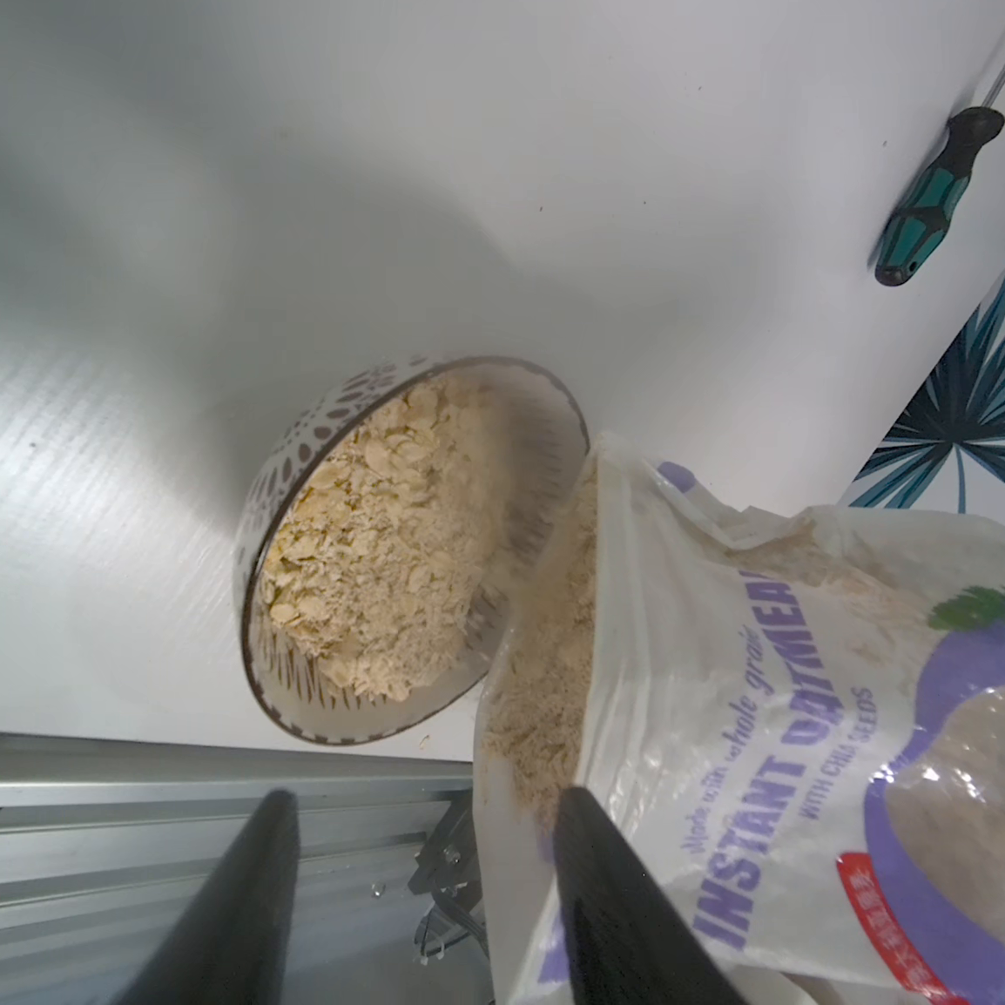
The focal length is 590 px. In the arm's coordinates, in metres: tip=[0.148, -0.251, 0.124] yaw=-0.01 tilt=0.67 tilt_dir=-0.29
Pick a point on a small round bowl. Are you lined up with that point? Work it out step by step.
Small round bowl: pixel (306, 705)
Spot straight below the gripper: (188, 472)
Offset right in the image ≈ 0.003 m
Offset up in the image ≈ -0.046 m
Image right, in the arm's axes = (cos(yaw), sin(yaw)) = (cos(-0.01), sin(-0.01)) = (1.000, -0.010)
Image up, in the arm's axes = (-sin(yaw), cos(yaw)) = (0.010, 1.000)
Move = offset right × image right + offset up × image up = 0.003 × (1.000, -0.010) + (-0.046) × (0.010, 1.000) = (0.003, -0.046) m
New position = tip + move = (0.148, -0.251) + (0.003, -0.046) = (0.151, -0.297) m
Length of the move = √(0.003² + (-0.046)²) = 0.046 m
Lined up (within 0.02 m)? 0.046 ≥ 0.02, so no
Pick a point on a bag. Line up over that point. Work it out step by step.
Bag: pixel (893, 705)
Spot straight below the gripper: (188, 472)
Offset right in the image ≈ 0.107 m
Offset up in the image ≈ -0.024 m
Image right, in the arm's axes = (cos(yaw), sin(yaw)) = (cos(-0.01), sin(-0.01)) = (1.000, -0.010)
Image up, in the arm's axes = (-sin(yaw), cos(yaw)) = (0.010, 1.000)
Move = offset right × image right + offset up × image up = 0.107 × (1.000, -0.010) + (-0.024) × (0.010, 1.000) = (0.107, -0.025) m
New position = tip + move = (0.148, -0.251) + (0.107, -0.025) = (0.255, -0.276) m
Length of the move = √(0.107² + (-0.025)²) = 0.110 m
Lined up before moving (within 0.02 m)? 0.110 ≥ 0.02, so no
